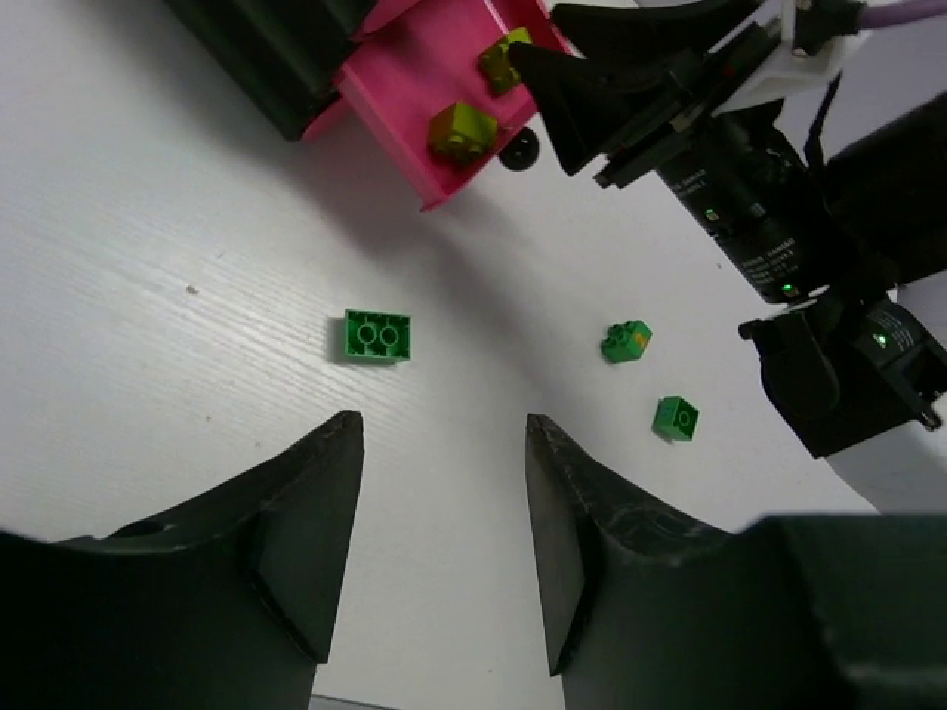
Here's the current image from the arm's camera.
In the left-right direction, the dark green brick is displaced from the claw by 5.1 cm left.
The gripper's remaining advance to be level with the dark green brick is 18.0 cm.
